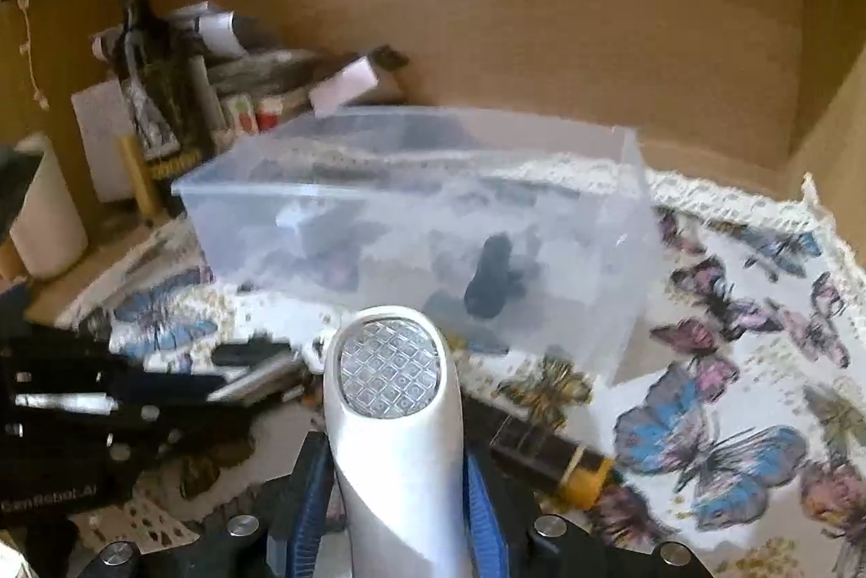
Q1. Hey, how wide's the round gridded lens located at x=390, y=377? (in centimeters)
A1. 2.7 centimeters

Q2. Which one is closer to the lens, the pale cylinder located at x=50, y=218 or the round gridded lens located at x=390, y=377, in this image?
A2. the round gridded lens

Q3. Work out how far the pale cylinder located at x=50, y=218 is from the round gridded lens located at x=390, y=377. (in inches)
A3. 17.3 inches

